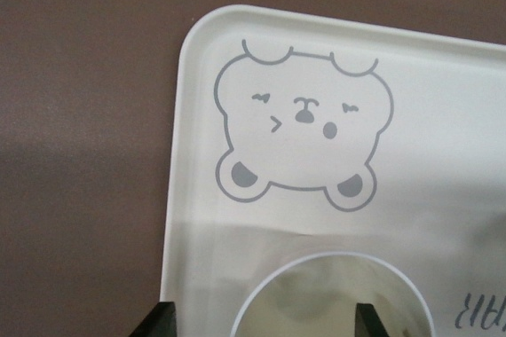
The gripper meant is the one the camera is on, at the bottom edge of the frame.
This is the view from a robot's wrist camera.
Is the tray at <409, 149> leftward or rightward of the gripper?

right

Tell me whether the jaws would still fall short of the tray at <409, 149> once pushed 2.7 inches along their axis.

no

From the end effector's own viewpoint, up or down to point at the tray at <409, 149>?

up

